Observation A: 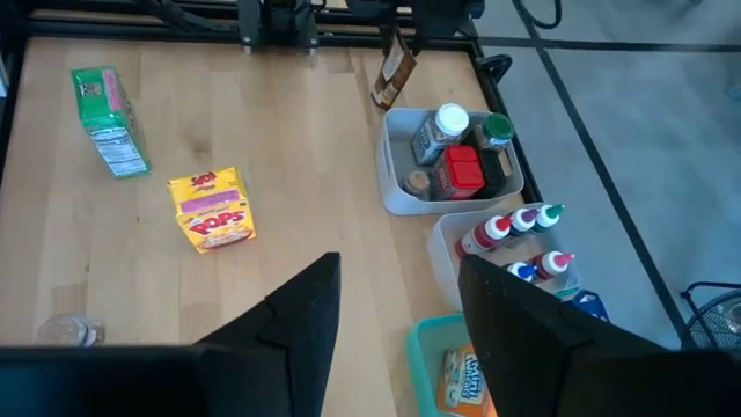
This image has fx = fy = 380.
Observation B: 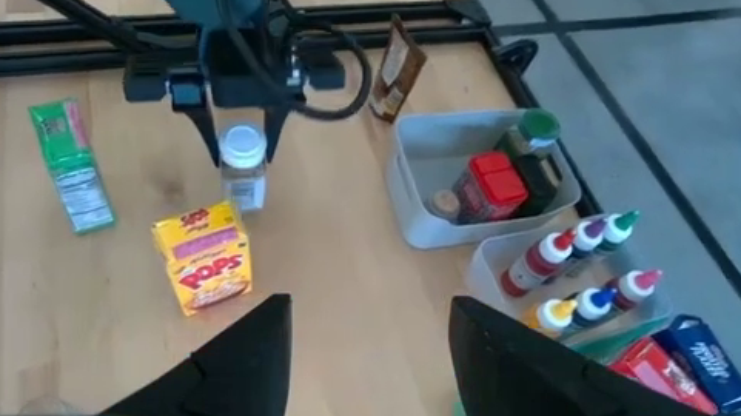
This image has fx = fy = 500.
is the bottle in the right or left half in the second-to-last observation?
right

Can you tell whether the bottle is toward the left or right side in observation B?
left

